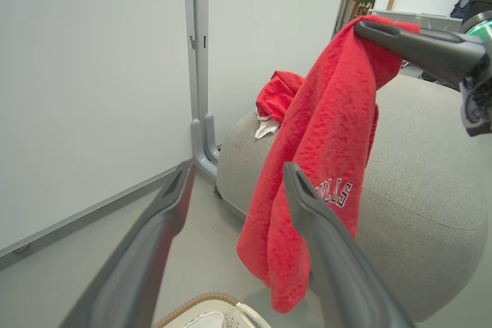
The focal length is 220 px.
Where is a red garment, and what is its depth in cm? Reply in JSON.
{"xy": [324, 140], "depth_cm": 16.9}
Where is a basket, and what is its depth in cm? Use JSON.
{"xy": [234, 317], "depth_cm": 39.1}
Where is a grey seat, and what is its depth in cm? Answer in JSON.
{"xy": [423, 214], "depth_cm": 34.5}
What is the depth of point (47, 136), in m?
0.488
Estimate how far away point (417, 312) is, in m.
0.376
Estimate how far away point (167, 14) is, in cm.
57.6
